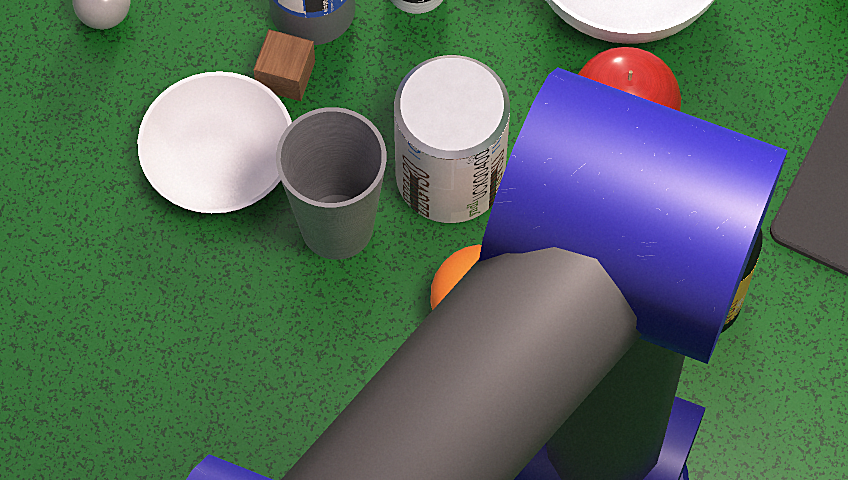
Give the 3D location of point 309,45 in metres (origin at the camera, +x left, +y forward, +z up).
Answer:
(0.078, 1.592, 0.132)

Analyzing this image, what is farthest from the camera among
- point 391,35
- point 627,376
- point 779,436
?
point 391,35

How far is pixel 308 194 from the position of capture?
1560 millimetres

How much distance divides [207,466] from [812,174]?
759 mm

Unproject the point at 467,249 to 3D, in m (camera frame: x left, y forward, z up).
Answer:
(-0.028, 1.512, -0.006)

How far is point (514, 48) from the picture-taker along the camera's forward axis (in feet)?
5.34

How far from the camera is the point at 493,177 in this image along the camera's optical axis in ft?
5.03

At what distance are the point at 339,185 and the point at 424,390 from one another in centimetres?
67.3

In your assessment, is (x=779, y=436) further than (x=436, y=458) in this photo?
Yes

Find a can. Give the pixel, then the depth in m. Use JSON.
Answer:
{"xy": [450, 138], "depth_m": 1.478}

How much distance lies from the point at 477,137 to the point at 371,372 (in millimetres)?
175

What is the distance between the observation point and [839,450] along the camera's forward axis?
1513 millimetres

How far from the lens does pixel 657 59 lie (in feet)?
5.12

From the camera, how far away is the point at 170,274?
1.56m

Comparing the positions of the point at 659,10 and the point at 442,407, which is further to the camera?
the point at 659,10

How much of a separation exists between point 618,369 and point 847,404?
1.662ft

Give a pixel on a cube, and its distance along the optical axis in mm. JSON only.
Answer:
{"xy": [285, 64], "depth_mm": 1586}

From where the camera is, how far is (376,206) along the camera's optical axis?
1.52m

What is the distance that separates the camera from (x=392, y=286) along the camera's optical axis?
1557 mm
